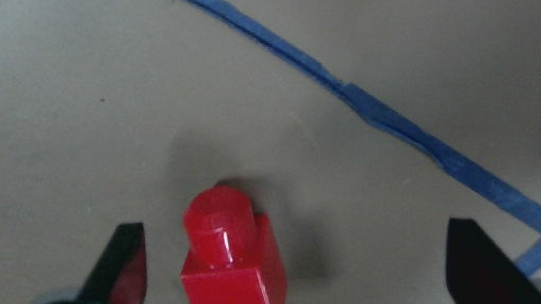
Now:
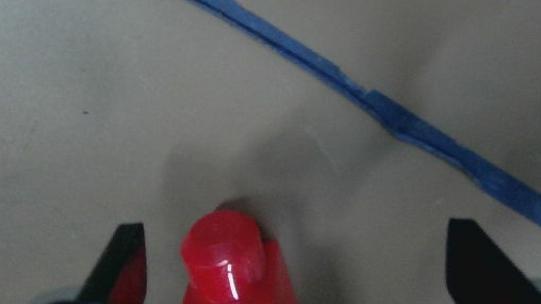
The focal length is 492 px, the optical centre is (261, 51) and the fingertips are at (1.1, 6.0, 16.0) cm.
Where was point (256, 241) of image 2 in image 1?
[248, 212]
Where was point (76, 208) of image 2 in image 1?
[91, 184]
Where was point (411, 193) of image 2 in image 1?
[383, 173]
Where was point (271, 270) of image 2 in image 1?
[261, 238]
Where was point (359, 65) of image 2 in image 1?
[338, 62]
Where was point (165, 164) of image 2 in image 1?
[170, 146]
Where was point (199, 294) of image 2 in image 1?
[198, 257]
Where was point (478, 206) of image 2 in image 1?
[440, 185]
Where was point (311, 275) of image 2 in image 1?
[297, 246]
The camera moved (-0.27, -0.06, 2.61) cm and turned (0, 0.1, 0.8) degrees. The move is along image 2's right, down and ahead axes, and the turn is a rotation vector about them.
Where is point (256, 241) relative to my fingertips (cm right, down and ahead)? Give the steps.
Match in image 1: (248, 212)
Lens distortion: small
Without the rotation = (248, 212) rotated by (0, -0.1, -0.8) degrees = (249, 212)
Disparity in y = 212 − 241 = -29 px
Pixels from centre = 212 − 51 = 161 px
Depth = (focal length × move down − pixels from centre × move ahead) / disparity = (492 × (-0.06) − 161 × 2.61) / (-29) = (-29.52 − 420.21) / (-29) = -449.73 / (-29) = 15.5 cm
Right of the camera = (x − centre x) × depth / focal length = (256 − 261) × 15.5 / 492 = -0.2 cm
Down from the camera = (y − centre y) × depth / focal length = (241 − 51) × 15.5 / 492 = 6.0 cm
Offset = (right, down, depth) − fingertips = (-0.2, 6.0, 15.5) − (1.1, 6.0, 16.0) = (-1.3, 0.0, -0.5) cm
Would the fingertips close on that exact spot? yes
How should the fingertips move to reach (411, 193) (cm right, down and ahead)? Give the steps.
Match in image 1: (383, 173)
Lens distortion: small
Without the rotation = (383, 173) rotated by (0, -0.1, -0.8) degrees = (384, 171)
Disparity in x = 384 − 411 = -27 px
Pixels from centre = 384 − 261 = 123 px
Depth = (focal length × move right − pixels from centre × move ahead) / disparity = (492 × (-0.27) − 123 × 2.61) / (-27) = (-132.84 − 321.03) / (-27) = -453.87 / (-27) = 16.8 cm
Right of the camera = (x − centre x) × depth / focal length = (411 − 261) × 16.8 / 492 = 5.1 cm
Down from the camera = (y − centre y) × depth / focal length = (193 − 51) × 16.8 / 492 = 4.8 cm
Offset = (right, down, depth) − fingertips = (5.1, 4.8, 16.8) − (1.1, 6.0, 16.0) = (4.0, -1.2, 0.8) cm
Would the fingertips close on that exact spot? maybe
